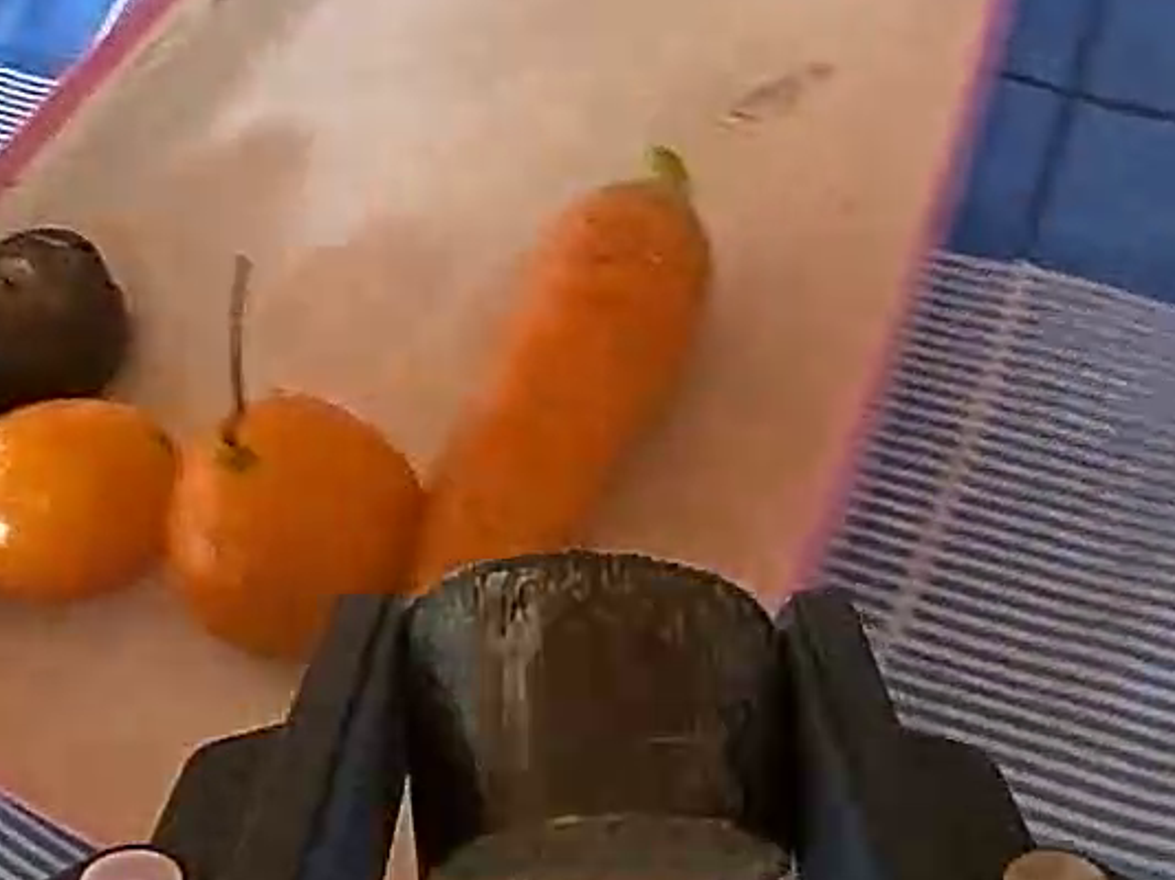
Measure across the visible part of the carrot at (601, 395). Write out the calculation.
Actual size: about 2.8 cm
Opposite edges: (493, 344), (660, 424)
Size in the image = sqrt((660 - 493)^2 + (424 - 344)^2) = 185 px
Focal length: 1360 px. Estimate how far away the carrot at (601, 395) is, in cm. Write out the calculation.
Depth = focal length * actual size / size in the image = 1360 * 2.8 / 185 = 20.6 cm
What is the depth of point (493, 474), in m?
0.19
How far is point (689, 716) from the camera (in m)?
0.10
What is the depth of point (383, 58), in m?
0.31
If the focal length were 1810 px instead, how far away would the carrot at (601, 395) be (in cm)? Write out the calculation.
Depth = focal length * actual size / size in the image = 1810 * 2.8 / 185 = 27.4 cm
